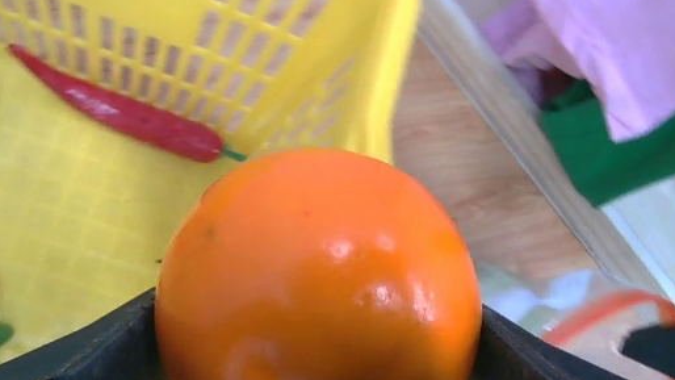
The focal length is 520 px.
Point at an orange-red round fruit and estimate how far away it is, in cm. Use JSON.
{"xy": [319, 308], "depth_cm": 10.1}
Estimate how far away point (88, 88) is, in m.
0.384
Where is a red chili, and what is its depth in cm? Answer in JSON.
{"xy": [176, 134], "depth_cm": 40.2}
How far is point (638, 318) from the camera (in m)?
0.277
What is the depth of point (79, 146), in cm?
40.2
